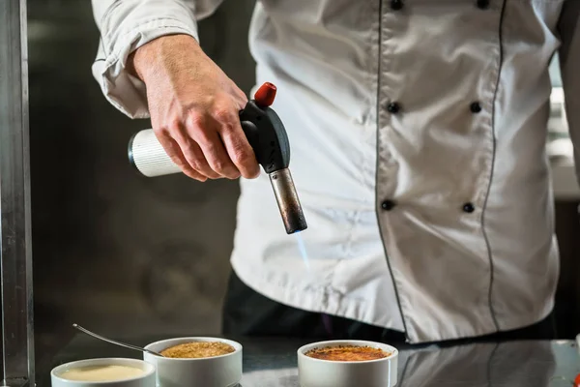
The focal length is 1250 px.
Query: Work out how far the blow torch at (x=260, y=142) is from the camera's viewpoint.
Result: That's 1.059 meters.
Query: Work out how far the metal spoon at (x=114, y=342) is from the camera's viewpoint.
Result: That's 1.163 meters.
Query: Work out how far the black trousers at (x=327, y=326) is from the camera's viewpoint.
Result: That's 1.386 meters.
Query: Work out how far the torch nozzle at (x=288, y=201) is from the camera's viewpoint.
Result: That's 1.055 meters.
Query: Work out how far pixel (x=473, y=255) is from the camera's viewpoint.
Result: That's 1.392 meters.
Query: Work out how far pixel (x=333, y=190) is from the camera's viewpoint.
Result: That's 1.388 meters.
